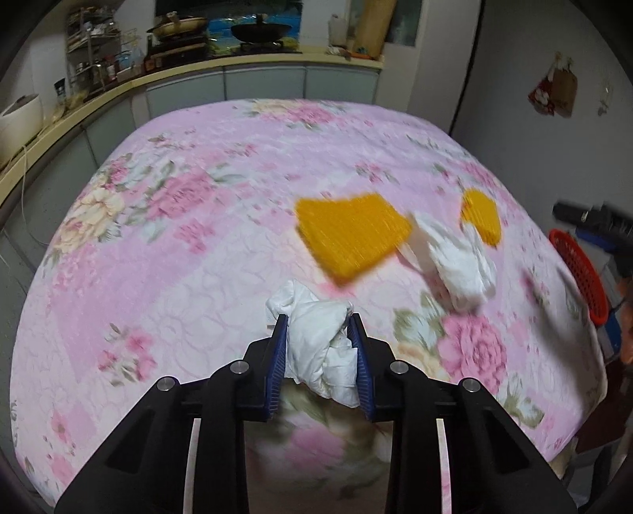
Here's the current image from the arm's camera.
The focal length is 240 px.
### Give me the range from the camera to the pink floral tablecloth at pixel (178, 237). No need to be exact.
Approx. 18 cm.

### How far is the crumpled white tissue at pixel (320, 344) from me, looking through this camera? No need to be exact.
Approx. 9 cm.

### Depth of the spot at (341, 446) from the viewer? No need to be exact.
Approx. 10 cm.

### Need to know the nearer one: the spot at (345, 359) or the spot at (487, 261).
The spot at (345, 359).

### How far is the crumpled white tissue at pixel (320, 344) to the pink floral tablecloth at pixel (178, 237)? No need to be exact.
Approx. 15 cm.

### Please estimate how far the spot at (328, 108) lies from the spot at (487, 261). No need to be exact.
Approx. 40 cm.

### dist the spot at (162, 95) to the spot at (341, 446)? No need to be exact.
Approx. 123 cm.

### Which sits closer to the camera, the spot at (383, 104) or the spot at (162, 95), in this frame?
The spot at (162, 95).

